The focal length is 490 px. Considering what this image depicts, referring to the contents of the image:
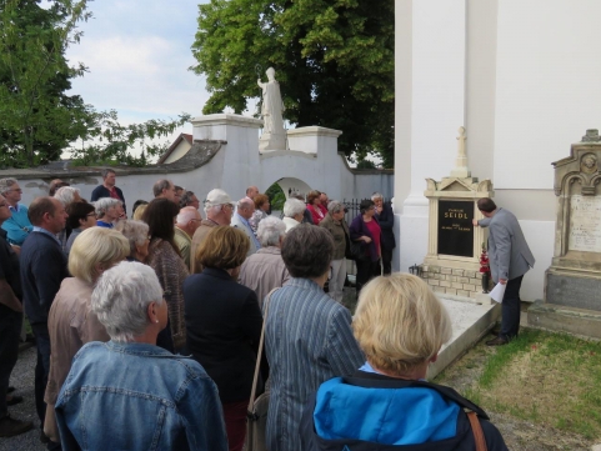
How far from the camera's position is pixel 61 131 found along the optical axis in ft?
27.4

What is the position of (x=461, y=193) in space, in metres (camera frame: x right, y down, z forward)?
(2.44, -0.50, 7.50)

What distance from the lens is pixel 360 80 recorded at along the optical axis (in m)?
15.3

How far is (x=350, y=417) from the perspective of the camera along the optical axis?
128 cm

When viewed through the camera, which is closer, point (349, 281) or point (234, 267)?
point (234, 267)

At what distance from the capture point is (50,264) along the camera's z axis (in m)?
3.20

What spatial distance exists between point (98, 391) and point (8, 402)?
3260 millimetres

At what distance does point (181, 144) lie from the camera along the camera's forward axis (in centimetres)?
1688

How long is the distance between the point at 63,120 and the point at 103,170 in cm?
159

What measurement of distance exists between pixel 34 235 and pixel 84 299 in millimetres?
1122

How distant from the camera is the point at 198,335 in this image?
8.33 feet

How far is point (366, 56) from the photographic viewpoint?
47.9 ft

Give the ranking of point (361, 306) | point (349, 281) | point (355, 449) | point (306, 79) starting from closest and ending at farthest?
point (355, 449) → point (361, 306) → point (349, 281) → point (306, 79)

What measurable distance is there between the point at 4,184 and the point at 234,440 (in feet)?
12.5

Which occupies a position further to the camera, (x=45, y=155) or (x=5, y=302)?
(x=45, y=155)

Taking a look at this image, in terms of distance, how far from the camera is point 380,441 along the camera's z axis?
1.23m

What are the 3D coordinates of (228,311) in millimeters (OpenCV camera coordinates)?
(-357, 424, 2438)

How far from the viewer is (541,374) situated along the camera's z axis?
497cm

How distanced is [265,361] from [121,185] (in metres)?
5.91

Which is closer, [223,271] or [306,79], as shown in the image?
[223,271]

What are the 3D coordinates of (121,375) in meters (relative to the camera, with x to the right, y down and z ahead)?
(-0.55, 0.46, 1.52)

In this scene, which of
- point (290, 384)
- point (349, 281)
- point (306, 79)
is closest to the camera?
point (290, 384)

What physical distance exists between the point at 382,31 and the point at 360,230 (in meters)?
10.0
